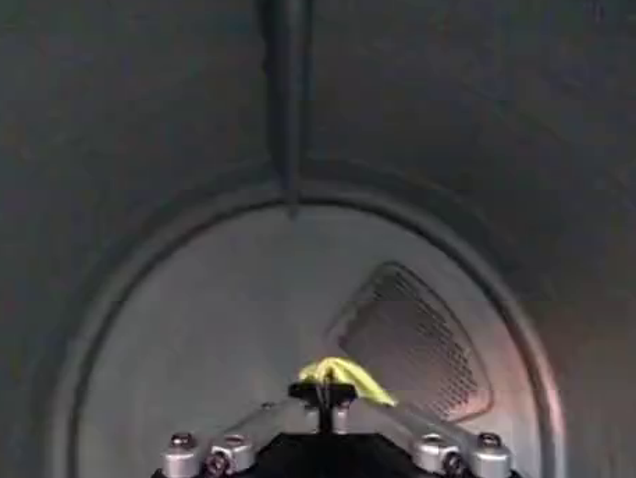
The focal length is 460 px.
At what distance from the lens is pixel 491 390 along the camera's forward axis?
61.1 centimetres

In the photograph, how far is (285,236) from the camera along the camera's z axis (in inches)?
24.83

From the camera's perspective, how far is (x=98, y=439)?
1.889ft

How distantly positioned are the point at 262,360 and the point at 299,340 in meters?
0.058

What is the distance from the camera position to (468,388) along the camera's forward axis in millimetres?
615

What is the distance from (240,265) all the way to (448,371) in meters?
0.316

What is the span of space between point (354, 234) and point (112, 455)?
1.421ft

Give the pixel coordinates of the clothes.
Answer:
(347,374)

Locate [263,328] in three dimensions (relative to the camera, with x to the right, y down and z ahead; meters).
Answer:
(-0.076, 0.124, 0.635)

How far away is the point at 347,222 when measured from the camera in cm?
62.8

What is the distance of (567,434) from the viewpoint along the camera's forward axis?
0.564 m

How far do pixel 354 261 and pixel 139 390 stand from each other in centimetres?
33.9

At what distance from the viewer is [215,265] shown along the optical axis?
621 mm

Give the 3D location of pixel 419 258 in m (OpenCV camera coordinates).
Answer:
(0.137, 0.027, 0.630)

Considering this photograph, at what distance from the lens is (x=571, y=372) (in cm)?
55.6
